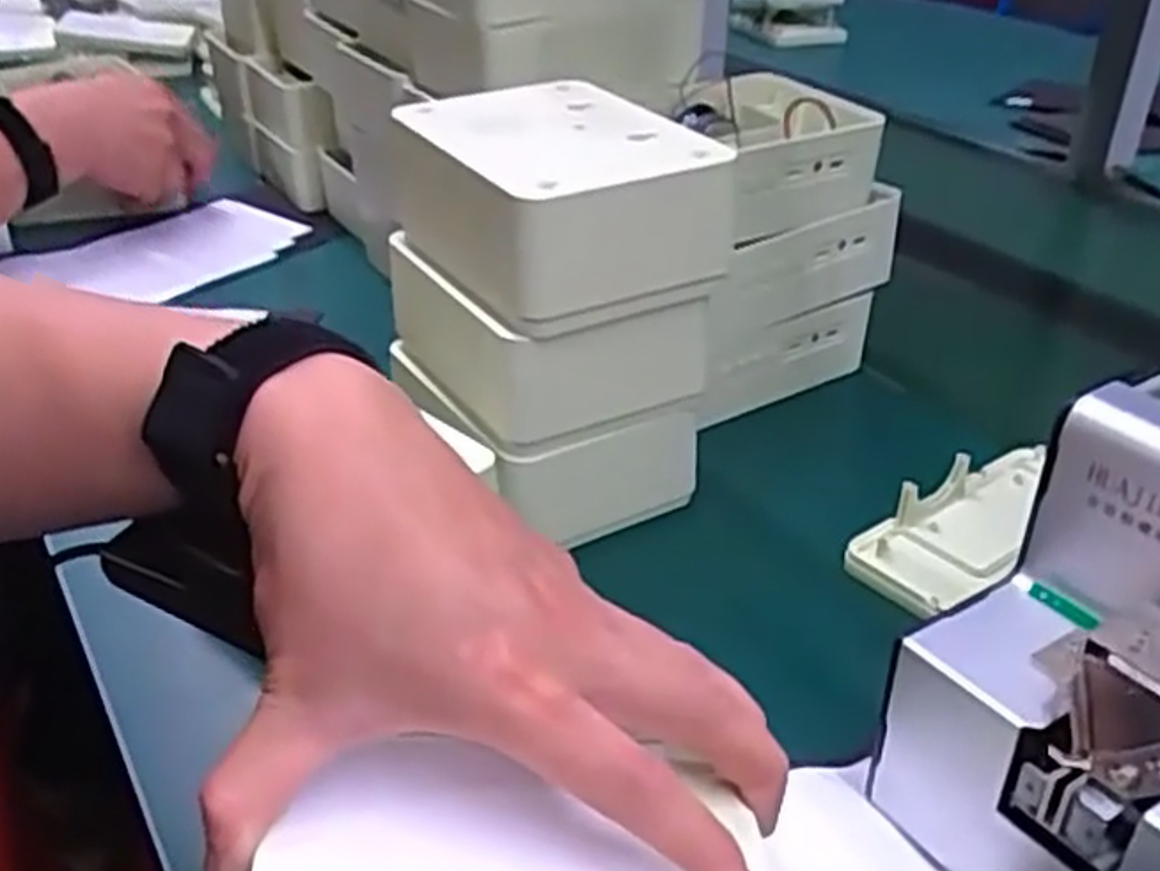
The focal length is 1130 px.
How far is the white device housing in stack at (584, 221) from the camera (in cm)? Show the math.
Edge pixels: (398, 205), (734, 205)
Real size: about 14.7 cm
Size in the image = 734 - 398 = 336 px
Distance from the camera = focal length * real size / size in the image = 1130 * 14.7 / 336 = 49.4 cm
